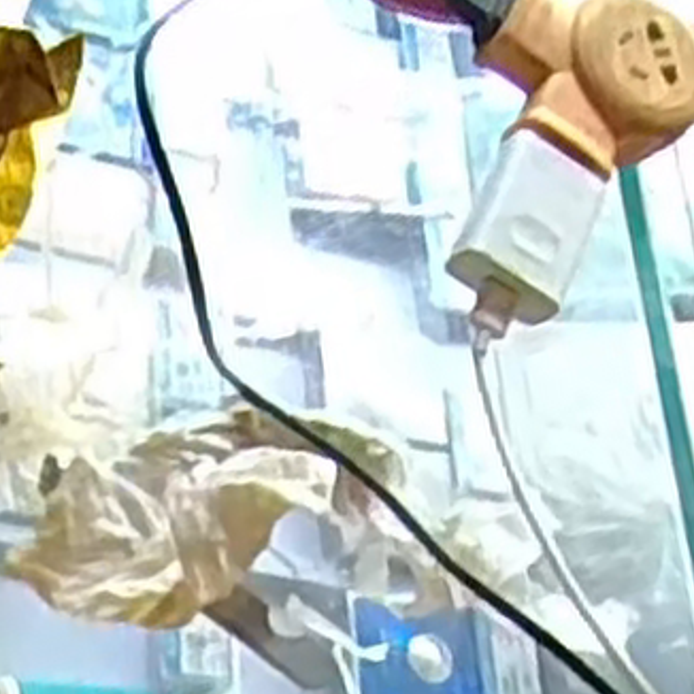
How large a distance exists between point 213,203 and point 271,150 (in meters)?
0.04

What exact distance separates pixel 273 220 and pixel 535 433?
0.542 ft

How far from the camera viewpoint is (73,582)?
48.0 cm

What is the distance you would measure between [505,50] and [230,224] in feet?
0.81

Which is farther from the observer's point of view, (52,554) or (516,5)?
(516,5)

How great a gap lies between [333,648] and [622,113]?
0.712ft

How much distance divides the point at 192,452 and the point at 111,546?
0.129 ft

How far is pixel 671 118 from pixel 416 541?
18.7cm

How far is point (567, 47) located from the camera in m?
0.57

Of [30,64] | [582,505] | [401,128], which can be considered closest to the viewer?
[30,64]

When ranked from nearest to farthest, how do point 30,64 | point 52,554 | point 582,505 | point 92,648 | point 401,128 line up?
point 52,554
point 30,64
point 92,648
point 582,505
point 401,128

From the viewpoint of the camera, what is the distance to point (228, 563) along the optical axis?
0.47m

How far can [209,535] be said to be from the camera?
0.47m

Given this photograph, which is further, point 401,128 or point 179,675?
point 401,128

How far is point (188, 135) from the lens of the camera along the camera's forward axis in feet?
2.61

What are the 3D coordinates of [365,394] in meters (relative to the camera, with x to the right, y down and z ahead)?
(0.009, 0.023, 0.766)

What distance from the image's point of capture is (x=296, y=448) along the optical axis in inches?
19.75

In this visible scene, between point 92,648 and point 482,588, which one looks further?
point 92,648

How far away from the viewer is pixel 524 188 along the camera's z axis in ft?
1.78

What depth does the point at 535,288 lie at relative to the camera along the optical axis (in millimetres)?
533

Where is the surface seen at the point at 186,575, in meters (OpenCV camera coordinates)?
(-0.047, 0.067, 0.466)

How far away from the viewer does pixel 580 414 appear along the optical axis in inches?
30.08

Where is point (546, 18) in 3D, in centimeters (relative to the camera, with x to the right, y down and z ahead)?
(7.0, -11.5, 57.2)
